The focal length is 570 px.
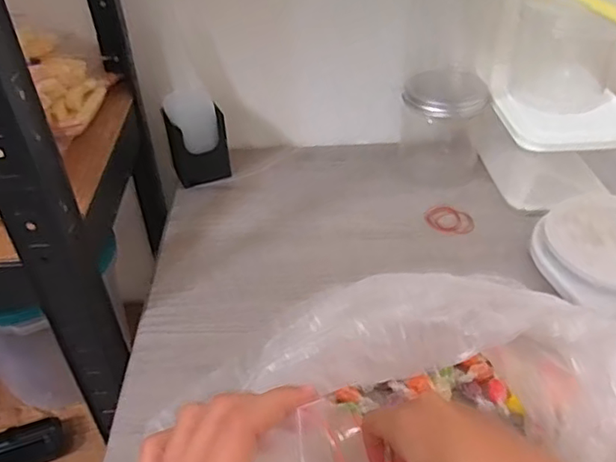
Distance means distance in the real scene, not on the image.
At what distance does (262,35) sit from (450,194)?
28.2cm

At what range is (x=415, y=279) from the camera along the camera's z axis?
0.349m

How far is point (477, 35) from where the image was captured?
594mm

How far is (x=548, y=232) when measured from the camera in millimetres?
520

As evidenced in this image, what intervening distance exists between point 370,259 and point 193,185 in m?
0.244

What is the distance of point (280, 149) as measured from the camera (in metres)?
0.722

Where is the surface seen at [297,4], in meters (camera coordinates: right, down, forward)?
(-0.012, -0.255, 0.638)

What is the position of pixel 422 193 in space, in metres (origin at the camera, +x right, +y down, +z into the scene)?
(0.128, -0.042, 0.631)

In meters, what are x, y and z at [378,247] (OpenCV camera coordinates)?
(0.070, 0.016, 0.560)

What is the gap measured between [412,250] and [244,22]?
0.321 meters

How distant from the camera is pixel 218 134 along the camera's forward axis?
0.647m

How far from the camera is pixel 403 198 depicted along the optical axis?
2.054 feet

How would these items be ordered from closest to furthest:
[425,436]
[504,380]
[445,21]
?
[425,436] → [504,380] → [445,21]

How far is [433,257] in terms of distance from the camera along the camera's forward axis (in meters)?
0.546

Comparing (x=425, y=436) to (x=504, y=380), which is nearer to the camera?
(x=425, y=436)

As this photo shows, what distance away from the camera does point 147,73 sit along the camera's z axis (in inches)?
25.37

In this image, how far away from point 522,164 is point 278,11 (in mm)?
327

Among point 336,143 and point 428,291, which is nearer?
point 428,291

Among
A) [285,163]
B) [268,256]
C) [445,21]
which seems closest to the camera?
[268,256]

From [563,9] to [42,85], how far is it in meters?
0.525

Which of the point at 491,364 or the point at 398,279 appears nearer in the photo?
the point at 398,279

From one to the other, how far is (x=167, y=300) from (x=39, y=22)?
0.369 metres

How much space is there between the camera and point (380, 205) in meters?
0.616
